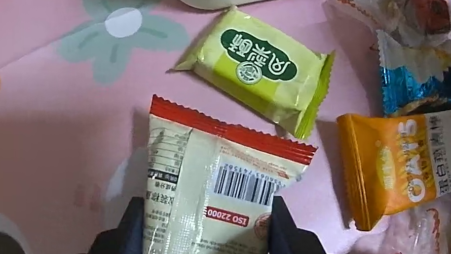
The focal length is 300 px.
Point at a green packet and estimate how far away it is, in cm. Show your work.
Position in the image: (254, 62)
Edges: (204, 34), (323, 99)
Size in pixels = √((323 − 204)² + (99 − 34)²) = 136 px
Physical size ≈ 6.3 cm
Distance from the camera = focal length × physical size ÷ size in pixels = 300 × 6.3 ÷ 136 = 13.9 cm
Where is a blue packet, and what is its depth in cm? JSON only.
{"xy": [421, 80], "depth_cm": 12.2}
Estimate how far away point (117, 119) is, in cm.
14.3
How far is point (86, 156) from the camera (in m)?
0.139
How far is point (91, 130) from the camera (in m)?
0.142
